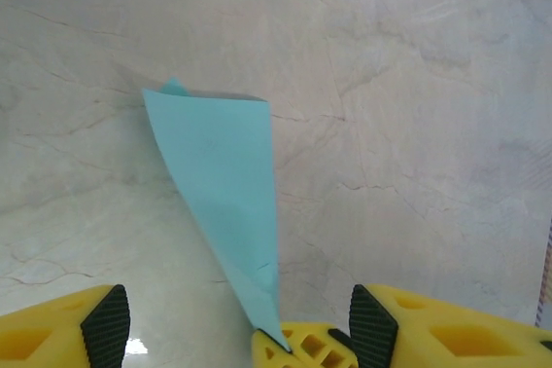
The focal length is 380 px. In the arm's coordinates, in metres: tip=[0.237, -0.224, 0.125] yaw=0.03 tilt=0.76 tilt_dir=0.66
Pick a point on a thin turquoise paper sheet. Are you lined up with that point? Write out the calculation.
Thin turquoise paper sheet: pixel (214, 141)
Spot straight below the gripper: (98, 229)
Error right in the image ≈ 0.063 m
Error up in the image ≈ 0.041 m
Image right, in the arm's axes = (cos(yaw), sin(yaw)) = (cos(0.03), sin(0.03)) = (1.000, 0.030)
Image up, in the arm's axes = (-sin(yaw), cos(yaw)) = (-0.030, 1.000)
Move = error right × image right + error up × image up = 0.063 × (1.000, 0.030) + 0.041 × (-0.030, 1.000) = (0.062, 0.043) m
Goal = tip + move = (0.237, -0.224) + (0.062, 0.043) = (0.299, -0.181) m
Length of the move = √(0.062² + 0.043²) = 0.075 m
Lined up (within 0.02 m)? 0.075 ≥ 0.02, so no
